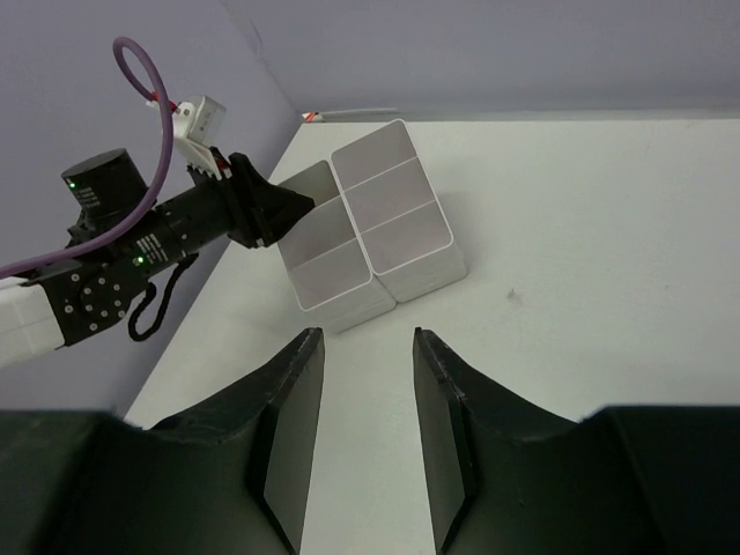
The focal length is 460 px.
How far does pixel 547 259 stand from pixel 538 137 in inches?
7.36

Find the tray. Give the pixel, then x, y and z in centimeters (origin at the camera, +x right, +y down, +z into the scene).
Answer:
(333, 275), at (-3.9, 0.0, 55.0)

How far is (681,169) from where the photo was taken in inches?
18.84

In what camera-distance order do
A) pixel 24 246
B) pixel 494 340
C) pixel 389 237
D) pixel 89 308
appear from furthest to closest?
pixel 24 246 → pixel 389 237 → pixel 494 340 → pixel 89 308

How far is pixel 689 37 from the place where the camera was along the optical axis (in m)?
0.46

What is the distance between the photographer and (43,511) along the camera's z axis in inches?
1.19

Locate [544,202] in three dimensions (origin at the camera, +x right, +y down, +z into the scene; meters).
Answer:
(0.209, -0.085, 0.533)

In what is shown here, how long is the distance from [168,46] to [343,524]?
0.67 m

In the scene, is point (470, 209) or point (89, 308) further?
point (470, 209)

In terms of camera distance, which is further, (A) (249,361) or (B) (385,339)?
(A) (249,361)

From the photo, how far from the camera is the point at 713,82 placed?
0.49 metres

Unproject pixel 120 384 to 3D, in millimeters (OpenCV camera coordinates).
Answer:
(-374, 166, 689)

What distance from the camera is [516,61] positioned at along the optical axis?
574mm

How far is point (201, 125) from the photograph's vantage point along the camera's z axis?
1.293ft

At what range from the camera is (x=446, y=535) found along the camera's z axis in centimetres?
8.6

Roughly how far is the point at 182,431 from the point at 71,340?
1.134 ft

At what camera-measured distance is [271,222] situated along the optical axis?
1.516 ft

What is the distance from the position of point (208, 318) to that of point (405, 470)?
39.1cm
